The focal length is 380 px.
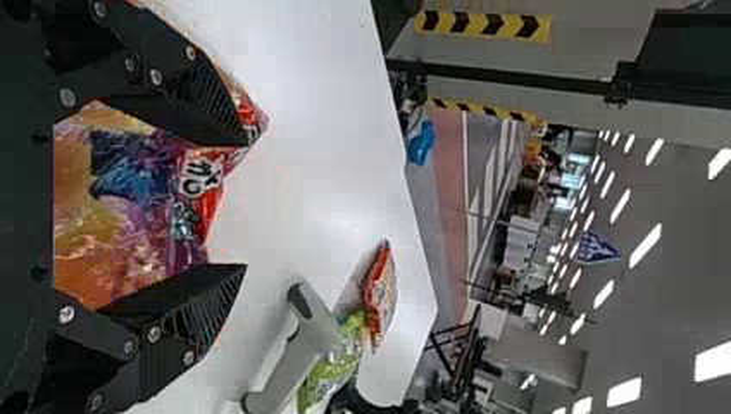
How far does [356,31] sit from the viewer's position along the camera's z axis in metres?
0.465

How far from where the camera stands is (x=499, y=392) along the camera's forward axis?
7.964 metres

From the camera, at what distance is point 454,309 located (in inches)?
280.05

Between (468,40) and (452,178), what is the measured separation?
2207 millimetres

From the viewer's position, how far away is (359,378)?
102.4 centimetres

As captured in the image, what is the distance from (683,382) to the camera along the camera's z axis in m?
4.028

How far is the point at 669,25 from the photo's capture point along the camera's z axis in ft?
3.874

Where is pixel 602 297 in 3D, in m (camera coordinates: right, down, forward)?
(4.640, 1.812, 7.268)

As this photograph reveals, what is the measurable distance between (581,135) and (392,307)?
11.984 metres

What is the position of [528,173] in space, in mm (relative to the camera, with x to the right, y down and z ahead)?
(4731, -929, 10849)

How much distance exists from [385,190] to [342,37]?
0.308m

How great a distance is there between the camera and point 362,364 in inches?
39.78

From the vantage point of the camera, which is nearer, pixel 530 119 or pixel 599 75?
pixel 599 75

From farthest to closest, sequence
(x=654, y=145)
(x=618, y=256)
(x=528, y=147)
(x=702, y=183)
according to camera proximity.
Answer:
(x=528, y=147) > (x=654, y=145) > (x=702, y=183) > (x=618, y=256)

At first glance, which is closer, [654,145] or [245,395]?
[245,395]

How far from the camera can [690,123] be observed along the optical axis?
201.4 centimetres

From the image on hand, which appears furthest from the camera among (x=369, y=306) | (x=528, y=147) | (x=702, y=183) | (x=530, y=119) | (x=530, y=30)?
(x=528, y=147)

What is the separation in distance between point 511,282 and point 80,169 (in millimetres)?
11036

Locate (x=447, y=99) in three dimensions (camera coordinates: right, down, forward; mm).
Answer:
(586, -763, 2683)

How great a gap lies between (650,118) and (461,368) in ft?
7.365

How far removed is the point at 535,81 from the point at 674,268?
529.4cm

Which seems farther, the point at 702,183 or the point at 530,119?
the point at 702,183

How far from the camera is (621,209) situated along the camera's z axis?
8.055 metres
